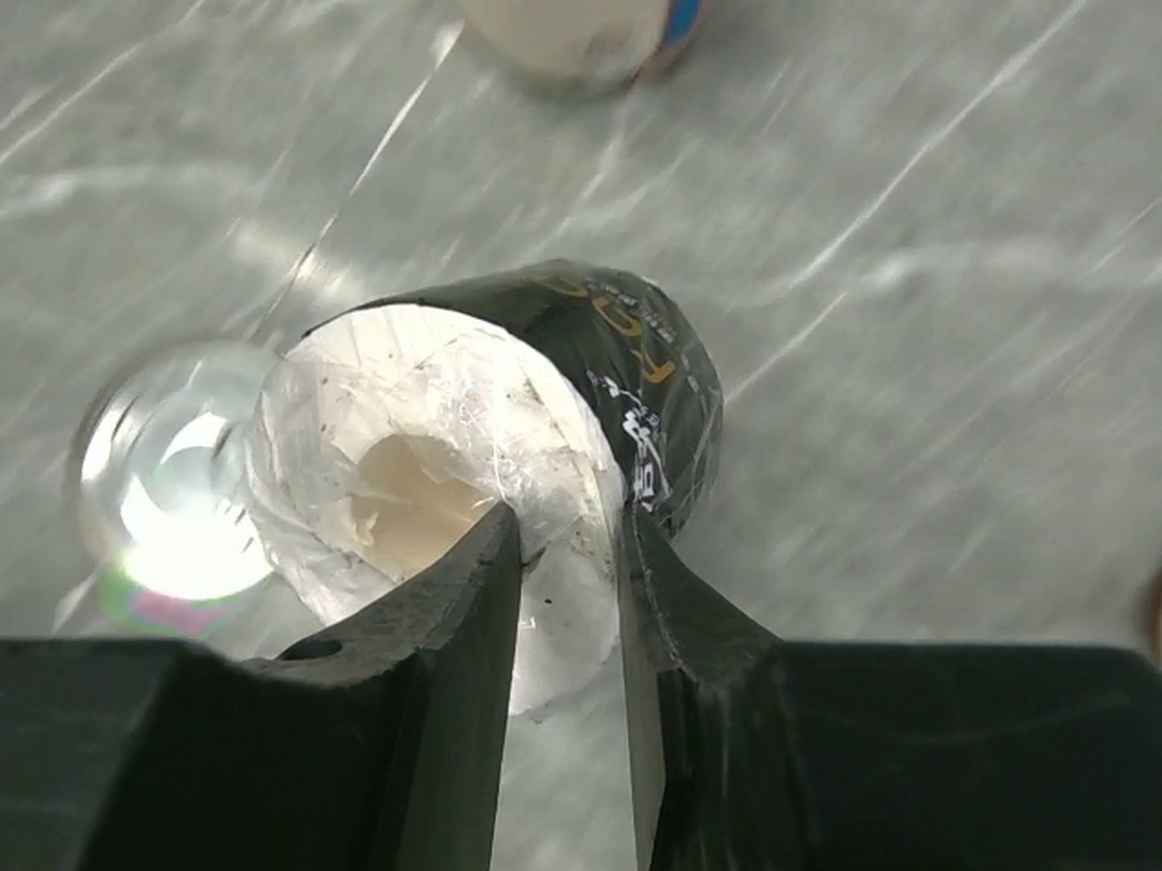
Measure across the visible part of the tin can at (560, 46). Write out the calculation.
True span ≈ 9.0 cm
Edges: (489, 46), (687, 46)
Apparent span = 687 - 489 = 198 px
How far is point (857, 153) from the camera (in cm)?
33.5
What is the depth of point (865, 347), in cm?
32.7
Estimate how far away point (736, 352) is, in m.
0.32
